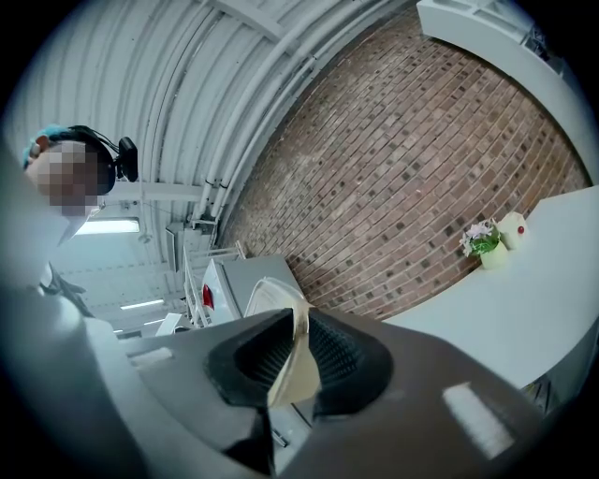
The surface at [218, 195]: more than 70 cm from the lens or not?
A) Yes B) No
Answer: A) Yes
